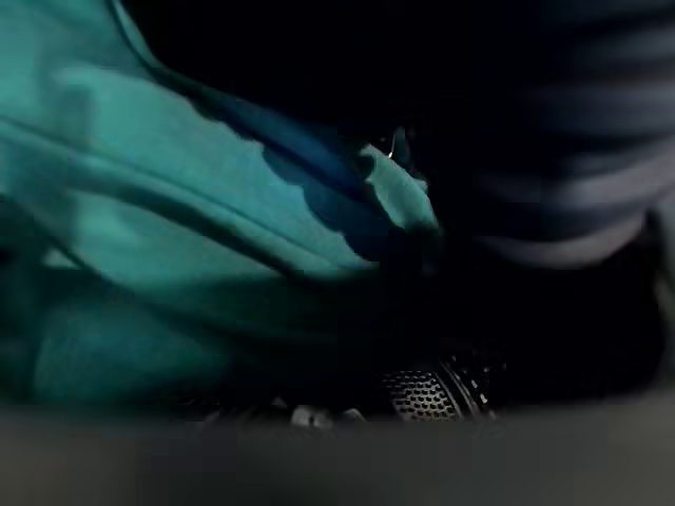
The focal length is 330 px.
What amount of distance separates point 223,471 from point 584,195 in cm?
8.9

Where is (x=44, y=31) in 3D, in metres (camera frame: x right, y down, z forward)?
(-0.077, -0.062, 0.082)

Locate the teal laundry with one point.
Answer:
[189, 231]

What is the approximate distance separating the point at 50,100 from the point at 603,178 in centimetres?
13.3

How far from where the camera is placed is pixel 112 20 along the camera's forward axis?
89mm

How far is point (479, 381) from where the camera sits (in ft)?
0.256

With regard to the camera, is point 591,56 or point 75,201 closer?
point 591,56

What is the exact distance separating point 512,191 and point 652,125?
0.027 meters

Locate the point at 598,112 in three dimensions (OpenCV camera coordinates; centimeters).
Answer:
(4.7, -3.0, 6.1)

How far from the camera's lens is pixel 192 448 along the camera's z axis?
0.129 feet

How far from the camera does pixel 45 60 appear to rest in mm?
82

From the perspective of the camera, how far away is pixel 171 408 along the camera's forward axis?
7.1cm

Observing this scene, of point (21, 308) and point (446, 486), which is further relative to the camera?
point (21, 308)

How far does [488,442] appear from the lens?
0.042m

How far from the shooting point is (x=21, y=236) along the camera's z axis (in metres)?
0.077

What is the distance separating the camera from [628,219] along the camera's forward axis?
7.9 centimetres

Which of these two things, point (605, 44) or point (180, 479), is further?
point (605, 44)

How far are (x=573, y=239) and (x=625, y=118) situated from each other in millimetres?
33
